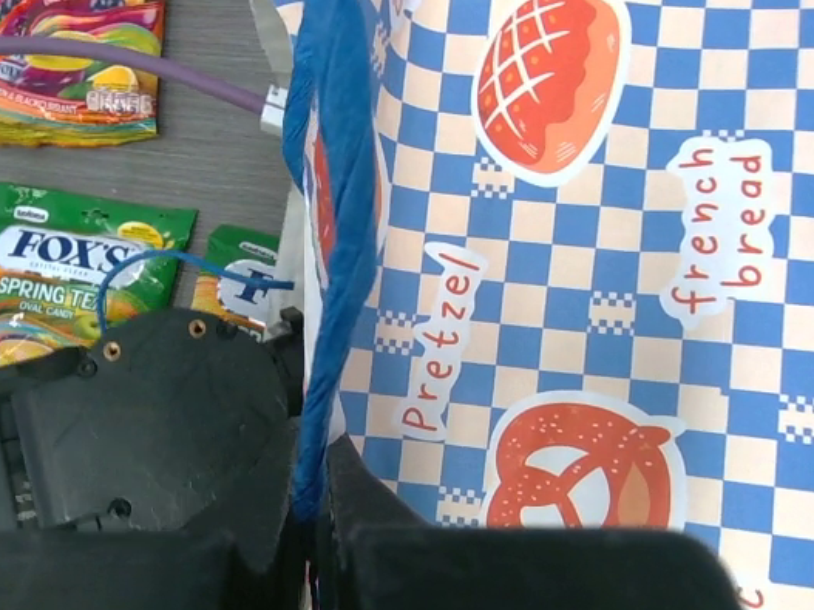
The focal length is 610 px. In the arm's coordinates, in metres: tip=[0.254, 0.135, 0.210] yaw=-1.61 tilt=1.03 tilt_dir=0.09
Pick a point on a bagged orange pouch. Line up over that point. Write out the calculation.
Bagged orange pouch: pixel (31, 101)
Spot straight below the gripper: (394, 439)
Gap right in the image ≈ -0.218 m
Gap up in the image ≈ 0.212 m
Image right, in the arm's axes = (cos(yaw), sin(yaw)) = (cos(-1.61), sin(-1.61)) = (-0.039, -0.999)
Image up, in the arm's axes = (-sin(yaw), cos(yaw)) = (0.999, -0.039)
Move = gap right × image right + gap up × image up = -0.218 × (-0.039, -0.999) + 0.212 × (0.999, -0.039) = (0.220, 0.210) m
New position = tip + move = (0.254, 0.135) + (0.220, 0.210) = (0.474, 0.345) m
Distance to move = √(0.220² + 0.210²) = 0.304 m
Lined up before moving (within 0.02 m)? 0.304 ≥ 0.02, so no
